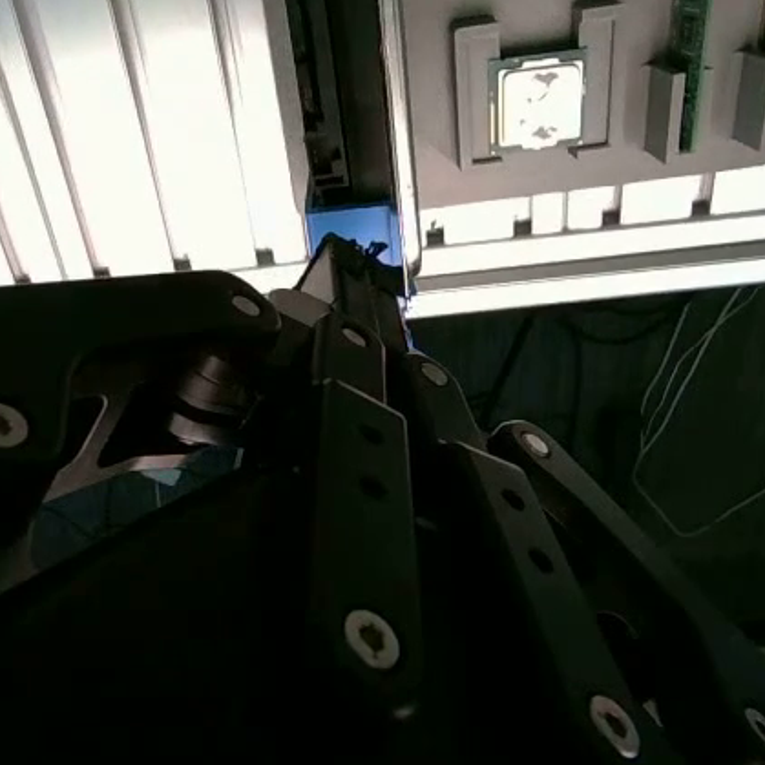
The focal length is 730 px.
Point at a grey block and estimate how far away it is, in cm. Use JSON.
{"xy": [667, 83], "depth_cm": 27.0}
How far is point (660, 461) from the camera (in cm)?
140.3
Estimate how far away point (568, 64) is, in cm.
27.5
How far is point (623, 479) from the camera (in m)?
1.422
